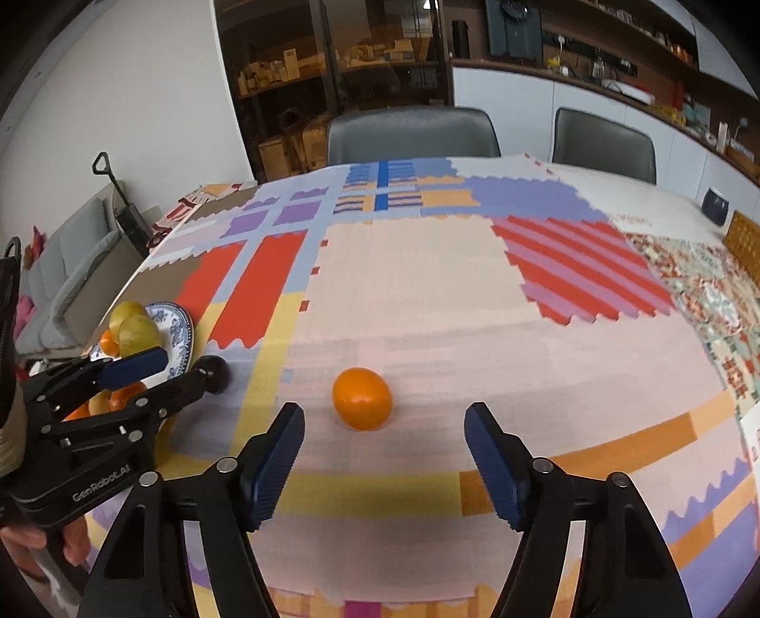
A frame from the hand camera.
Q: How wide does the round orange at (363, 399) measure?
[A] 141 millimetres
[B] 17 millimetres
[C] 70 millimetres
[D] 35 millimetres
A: [D]
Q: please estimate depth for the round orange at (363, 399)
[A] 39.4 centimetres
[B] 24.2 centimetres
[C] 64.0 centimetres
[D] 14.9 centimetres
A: [D]
